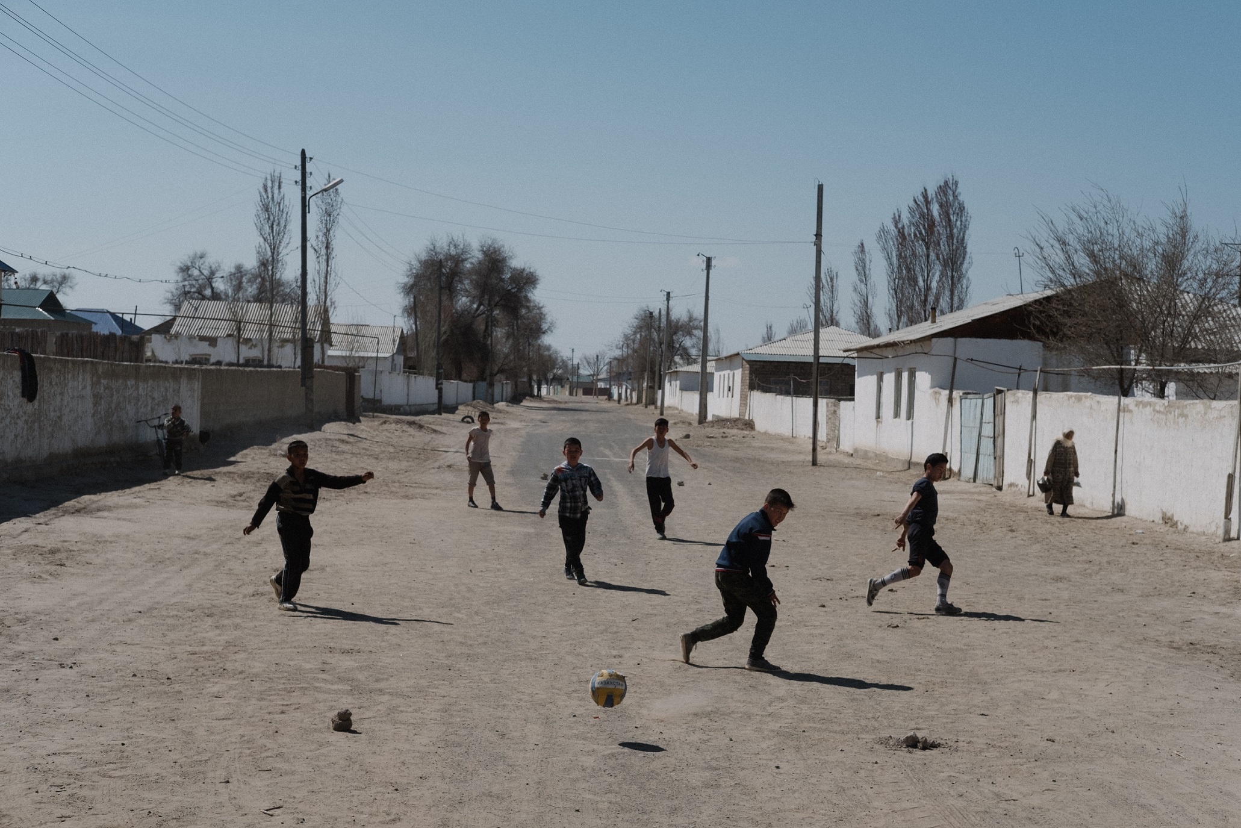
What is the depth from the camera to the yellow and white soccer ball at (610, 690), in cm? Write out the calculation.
Opposite edges: (608, 669), (608, 707)
True span parallel to the image plane: about 23.8 cm
Span in the image = 707 - 669 = 38 px
Focal length: about 1150 px
Distance from the camera = focal length * true span / span in the image = 1150 * 23.8 / 38 = 720.3 cm
